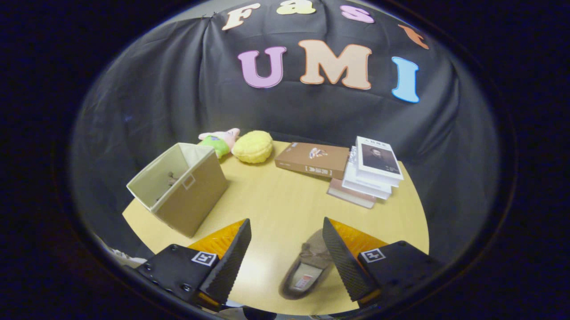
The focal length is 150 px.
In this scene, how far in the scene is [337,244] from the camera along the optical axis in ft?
0.311

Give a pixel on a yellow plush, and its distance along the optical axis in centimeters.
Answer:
(253,147), 53.9 centimeters

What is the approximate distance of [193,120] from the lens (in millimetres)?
847

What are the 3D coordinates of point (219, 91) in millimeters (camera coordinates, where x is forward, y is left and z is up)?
(795, 471, 584)

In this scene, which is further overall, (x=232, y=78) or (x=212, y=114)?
(x=212, y=114)

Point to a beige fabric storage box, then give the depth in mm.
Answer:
(185, 189), 284 mm

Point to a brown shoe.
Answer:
(307, 267)

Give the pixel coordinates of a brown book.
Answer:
[311,161]

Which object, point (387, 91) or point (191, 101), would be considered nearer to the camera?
point (387, 91)

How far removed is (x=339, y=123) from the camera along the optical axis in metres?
0.705

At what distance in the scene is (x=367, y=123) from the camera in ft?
2.119

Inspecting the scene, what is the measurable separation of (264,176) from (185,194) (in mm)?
297

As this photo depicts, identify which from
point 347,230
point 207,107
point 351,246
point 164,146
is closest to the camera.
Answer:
point 351,246

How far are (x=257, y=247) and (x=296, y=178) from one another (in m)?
0.305

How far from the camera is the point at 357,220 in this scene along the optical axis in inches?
14.18

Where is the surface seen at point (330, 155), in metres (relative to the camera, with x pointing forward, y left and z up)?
(0.532, -0.157, 0.043)

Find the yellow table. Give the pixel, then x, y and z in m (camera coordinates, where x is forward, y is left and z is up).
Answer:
(285,200), at (0.439, 0.008, -0.122)

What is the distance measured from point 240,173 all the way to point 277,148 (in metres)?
0.240

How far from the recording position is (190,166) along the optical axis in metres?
0.472

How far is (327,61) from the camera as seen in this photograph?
51.0 cm

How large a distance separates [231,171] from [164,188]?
288mm

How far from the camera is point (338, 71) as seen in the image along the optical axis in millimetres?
530
